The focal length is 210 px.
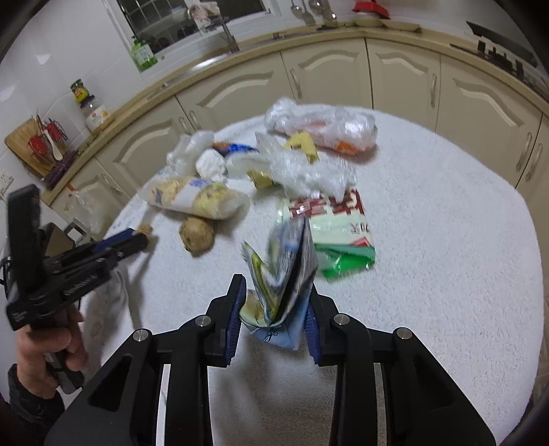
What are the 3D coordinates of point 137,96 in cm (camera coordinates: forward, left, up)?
(91.9, 79.8, 77.7)

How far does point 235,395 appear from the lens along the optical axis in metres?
0.107

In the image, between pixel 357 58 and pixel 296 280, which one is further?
pixel 357 58

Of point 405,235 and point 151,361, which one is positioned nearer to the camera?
point 151,361

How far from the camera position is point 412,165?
172 millimetres

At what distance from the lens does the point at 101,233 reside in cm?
78.8

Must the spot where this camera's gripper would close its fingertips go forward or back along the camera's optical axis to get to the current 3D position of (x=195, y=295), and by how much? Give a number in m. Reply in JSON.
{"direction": "forward", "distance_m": 0.035}

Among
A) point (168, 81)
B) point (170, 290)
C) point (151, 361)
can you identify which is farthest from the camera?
point (168, 81)

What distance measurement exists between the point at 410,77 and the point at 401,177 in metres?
0.769

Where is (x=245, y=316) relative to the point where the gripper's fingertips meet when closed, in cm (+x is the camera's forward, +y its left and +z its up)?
(-4.0, 1.2, -0.5)

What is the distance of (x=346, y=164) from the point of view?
0.196 meters

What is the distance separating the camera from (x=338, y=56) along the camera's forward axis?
64.7cm

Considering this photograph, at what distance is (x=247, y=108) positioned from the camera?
0.743 meters

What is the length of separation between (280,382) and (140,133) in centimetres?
88.9

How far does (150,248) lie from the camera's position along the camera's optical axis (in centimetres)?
21.7

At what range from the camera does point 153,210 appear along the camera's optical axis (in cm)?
26.0

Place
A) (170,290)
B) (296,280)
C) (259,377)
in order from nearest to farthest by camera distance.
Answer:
(296,280) < (259,377) < (170,290)

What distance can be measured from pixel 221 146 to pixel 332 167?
15.0cm

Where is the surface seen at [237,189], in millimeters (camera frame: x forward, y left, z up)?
(227, 35, 39)

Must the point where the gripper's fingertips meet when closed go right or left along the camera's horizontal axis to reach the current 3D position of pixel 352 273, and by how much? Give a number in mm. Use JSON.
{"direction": "right", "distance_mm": 57}

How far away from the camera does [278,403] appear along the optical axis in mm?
98

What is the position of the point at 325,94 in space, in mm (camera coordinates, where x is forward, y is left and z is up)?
(775, -245, 573)

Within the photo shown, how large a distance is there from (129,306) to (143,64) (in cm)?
133.7

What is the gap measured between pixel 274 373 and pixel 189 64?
1395 mm

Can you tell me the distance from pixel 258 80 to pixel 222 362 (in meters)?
0.854

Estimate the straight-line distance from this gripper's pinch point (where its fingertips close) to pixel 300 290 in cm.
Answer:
4.8
